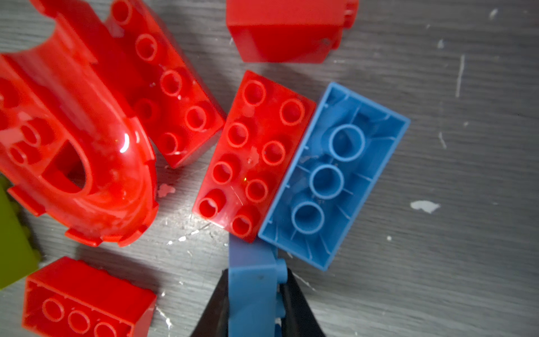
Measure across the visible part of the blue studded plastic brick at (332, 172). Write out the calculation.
True size ≈ 6.2 cm
Edges: (291, 253), (370, 100)
Size in the image = √((370 - 291)² + (253 - 100)²) = 172 px
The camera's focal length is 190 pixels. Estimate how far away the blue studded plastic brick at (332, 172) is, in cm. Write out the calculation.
Depth = focal length · true size / size in the image = 190 · 6.2 / 172 = 6.8 cm
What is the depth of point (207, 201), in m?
0.084
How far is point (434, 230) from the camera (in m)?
0.093
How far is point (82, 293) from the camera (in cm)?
10.3
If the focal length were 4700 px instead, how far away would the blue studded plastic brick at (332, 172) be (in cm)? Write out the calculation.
Depth = focal length · true size / size in the image = 4700 · 6.2 / 172 = 169.4 cm
